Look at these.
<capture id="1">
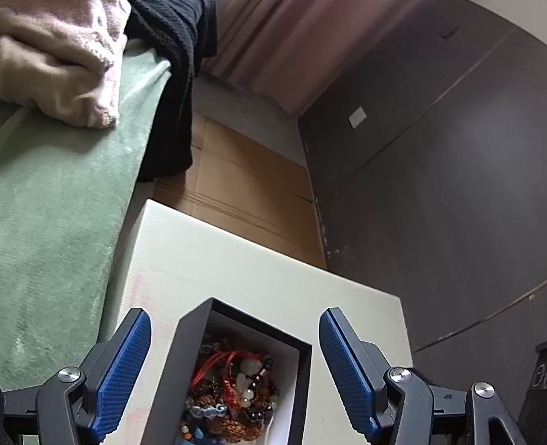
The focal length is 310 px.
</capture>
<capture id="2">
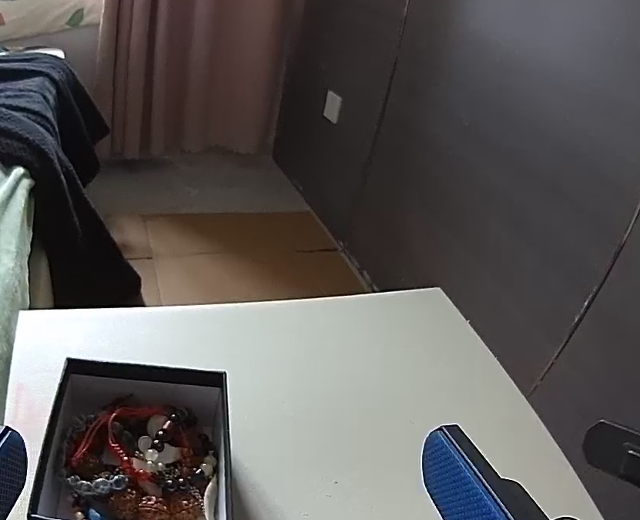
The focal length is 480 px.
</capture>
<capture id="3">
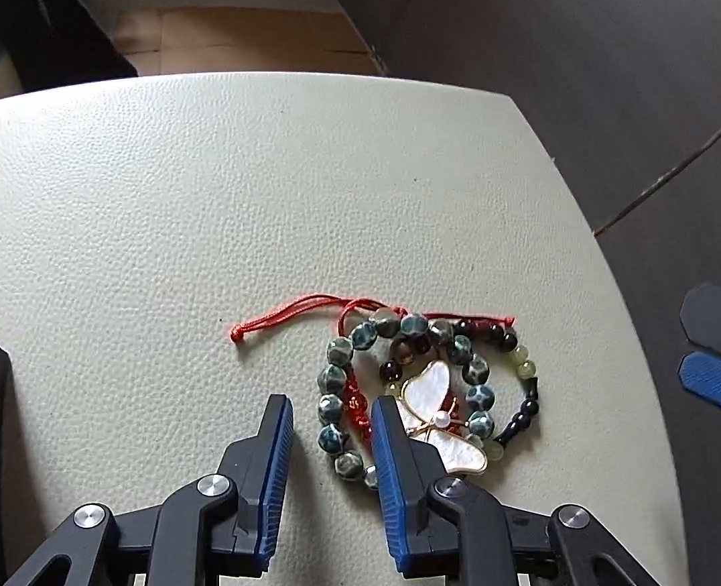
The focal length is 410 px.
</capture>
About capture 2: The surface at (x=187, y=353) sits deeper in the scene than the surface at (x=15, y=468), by 27.9 centimetres.
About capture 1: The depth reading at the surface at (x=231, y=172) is 113.9 centimetres.
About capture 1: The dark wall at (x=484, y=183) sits 74.2 centimetres from the camera.
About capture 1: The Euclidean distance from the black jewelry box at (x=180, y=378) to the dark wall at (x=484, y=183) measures 90.1 centimetres.
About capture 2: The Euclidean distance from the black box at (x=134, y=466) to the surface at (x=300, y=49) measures 159.8 centimetres.
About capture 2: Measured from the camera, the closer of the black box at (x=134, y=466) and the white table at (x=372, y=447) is the black box.
